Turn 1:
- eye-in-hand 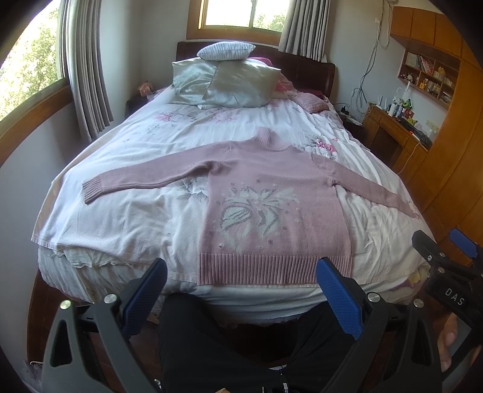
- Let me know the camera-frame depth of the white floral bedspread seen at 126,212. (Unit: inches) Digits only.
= 16.9
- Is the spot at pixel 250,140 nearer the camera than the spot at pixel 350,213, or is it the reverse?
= spot at pixel 350,213
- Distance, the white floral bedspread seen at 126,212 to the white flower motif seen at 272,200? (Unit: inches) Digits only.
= 16.2
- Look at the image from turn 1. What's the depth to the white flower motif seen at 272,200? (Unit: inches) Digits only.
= 21.3
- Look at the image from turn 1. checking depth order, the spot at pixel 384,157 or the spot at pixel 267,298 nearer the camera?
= spot at pixel 267,298
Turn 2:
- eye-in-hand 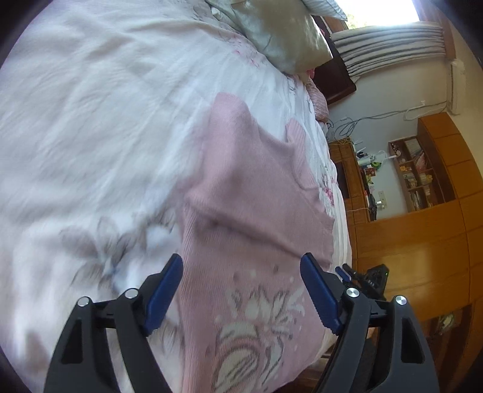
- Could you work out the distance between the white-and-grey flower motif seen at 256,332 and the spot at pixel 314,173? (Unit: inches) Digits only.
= 14.2
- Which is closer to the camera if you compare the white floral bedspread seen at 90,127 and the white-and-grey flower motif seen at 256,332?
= white floral bedspread
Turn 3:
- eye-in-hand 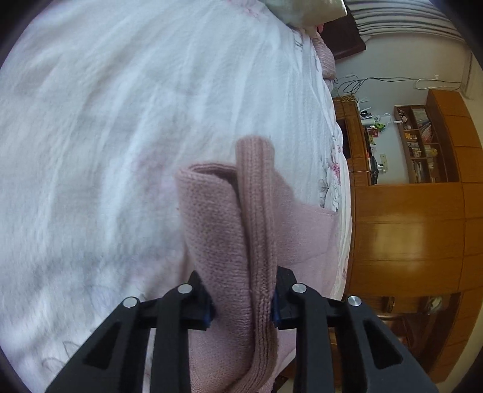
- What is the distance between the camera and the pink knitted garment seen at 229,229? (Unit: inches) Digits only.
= 3.1
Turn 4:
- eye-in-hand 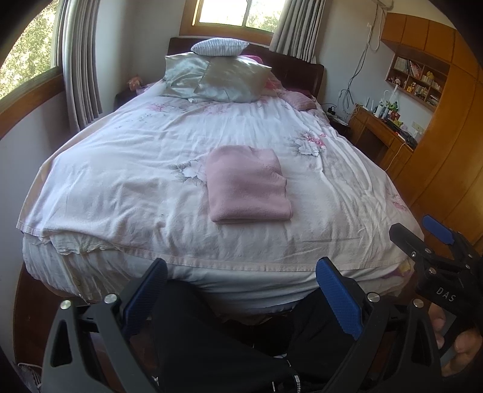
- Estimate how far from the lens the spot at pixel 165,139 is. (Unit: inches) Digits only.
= 24.1
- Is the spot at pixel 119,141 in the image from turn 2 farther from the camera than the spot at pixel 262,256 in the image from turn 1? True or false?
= false
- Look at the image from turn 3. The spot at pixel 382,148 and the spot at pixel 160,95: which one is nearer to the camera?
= spot at pixel 160,95
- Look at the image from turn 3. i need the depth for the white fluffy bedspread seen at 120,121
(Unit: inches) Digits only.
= 3.5
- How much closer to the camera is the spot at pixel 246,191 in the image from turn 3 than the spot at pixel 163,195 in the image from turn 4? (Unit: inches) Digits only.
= 14.4
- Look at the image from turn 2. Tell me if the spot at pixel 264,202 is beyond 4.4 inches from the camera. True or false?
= true
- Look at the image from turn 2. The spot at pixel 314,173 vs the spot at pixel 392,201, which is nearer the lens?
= spot at pixel 314,173
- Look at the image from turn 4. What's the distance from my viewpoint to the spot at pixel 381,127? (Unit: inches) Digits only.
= 64.5
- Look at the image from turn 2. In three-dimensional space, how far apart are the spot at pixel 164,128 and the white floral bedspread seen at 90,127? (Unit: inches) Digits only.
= 2.7
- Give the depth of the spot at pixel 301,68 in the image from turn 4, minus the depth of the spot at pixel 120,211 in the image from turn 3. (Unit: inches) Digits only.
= 59.7
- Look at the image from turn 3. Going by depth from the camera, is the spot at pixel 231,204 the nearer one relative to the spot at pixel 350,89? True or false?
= true
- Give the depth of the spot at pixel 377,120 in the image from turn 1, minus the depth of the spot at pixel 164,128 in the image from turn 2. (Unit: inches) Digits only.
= 63.0
